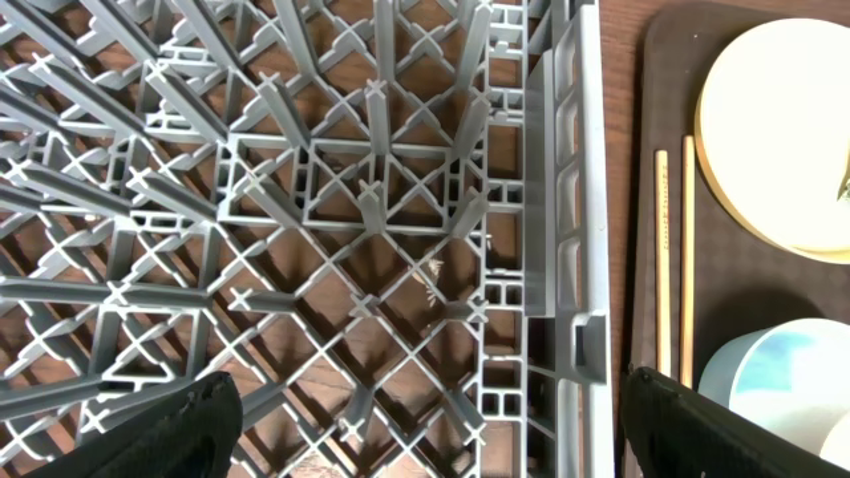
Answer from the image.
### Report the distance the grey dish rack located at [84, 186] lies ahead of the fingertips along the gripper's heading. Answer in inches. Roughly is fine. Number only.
6

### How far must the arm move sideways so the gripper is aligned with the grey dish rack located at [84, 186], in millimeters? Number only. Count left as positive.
+184

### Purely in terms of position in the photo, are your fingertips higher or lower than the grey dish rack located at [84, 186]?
lower

